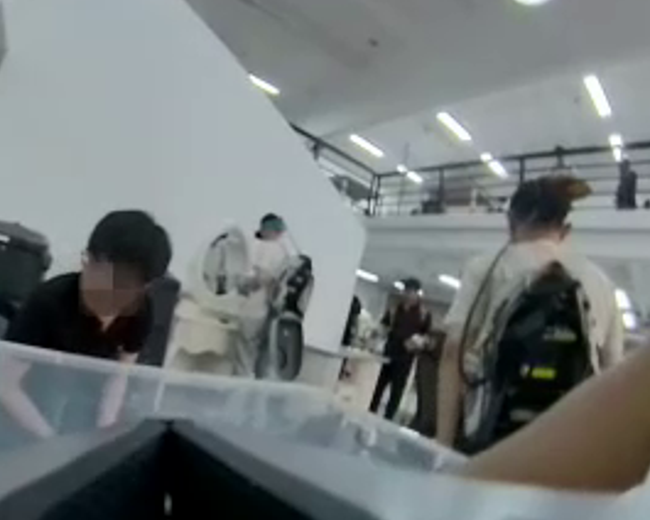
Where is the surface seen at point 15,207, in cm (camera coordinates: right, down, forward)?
(-201.6, -35.6, 186.2)

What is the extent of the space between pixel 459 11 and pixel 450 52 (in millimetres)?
825

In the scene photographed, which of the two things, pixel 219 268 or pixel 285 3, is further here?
pixel 285 3

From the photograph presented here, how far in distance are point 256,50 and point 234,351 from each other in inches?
233.77

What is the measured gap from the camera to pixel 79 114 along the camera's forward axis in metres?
2.15

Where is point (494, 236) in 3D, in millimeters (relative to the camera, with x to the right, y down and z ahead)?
(2320, -292, 5361)

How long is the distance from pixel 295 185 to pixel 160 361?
7.462ft

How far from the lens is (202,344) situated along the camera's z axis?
2695 mm

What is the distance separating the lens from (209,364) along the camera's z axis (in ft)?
9.10

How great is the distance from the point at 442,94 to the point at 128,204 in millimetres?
5979

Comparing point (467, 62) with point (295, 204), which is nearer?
point (295, 204)

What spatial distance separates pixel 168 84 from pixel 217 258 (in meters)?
1.54

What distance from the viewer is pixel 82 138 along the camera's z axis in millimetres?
2183

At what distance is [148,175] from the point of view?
2.59 meters

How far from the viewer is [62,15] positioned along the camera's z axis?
1976 millimetres

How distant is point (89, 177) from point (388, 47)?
19.000 feet

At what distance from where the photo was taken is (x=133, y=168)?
2498mm

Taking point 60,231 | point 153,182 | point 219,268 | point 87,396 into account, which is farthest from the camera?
point 219,268

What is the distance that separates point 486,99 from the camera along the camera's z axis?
6373 millimetres

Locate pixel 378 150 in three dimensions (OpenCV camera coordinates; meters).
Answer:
(1.155, -2.169, 7.780)

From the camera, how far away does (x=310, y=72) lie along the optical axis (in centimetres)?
691.2

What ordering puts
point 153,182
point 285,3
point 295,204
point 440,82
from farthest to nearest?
1. point 440,82
2. point 285,3
3. point 295,204
4. point 153,182

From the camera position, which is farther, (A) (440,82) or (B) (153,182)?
(A) (440,82)
